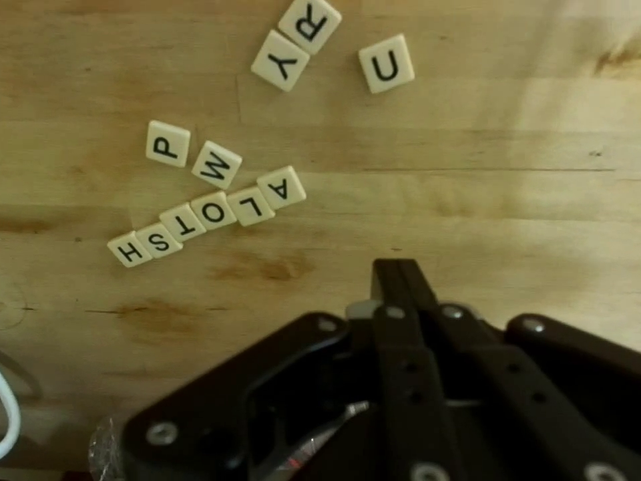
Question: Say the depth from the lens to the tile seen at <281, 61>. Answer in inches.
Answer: ~7.9 in.

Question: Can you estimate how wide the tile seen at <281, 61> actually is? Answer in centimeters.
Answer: ~1.9 cm.

